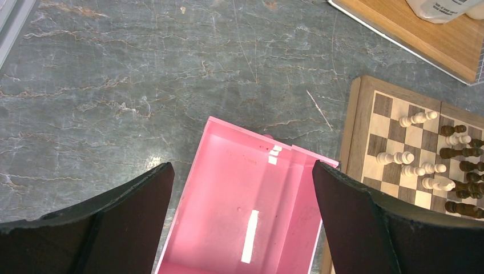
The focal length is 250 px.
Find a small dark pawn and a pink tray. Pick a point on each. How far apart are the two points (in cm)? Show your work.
Small dark pawn: pixel (447, 129), depth ~ 37.1 cm
Pink tray: pixel (246, 228), depth ~ 30.7 cm
Offset in the image plane ~ 33.1 cm
Depth offset = 37.1 - 30.7 = 6.4 cm
Total distance = sqrt(offset in the image plane**2 + depth offset**2) = sqrt(33.1**2 + 6.4**2) = 33.7 cm
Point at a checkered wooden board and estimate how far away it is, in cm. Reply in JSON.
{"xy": [417, 139], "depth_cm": 36.1}
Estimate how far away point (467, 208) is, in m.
0.367
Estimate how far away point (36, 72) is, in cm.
27.4
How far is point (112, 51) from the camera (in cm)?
29.6
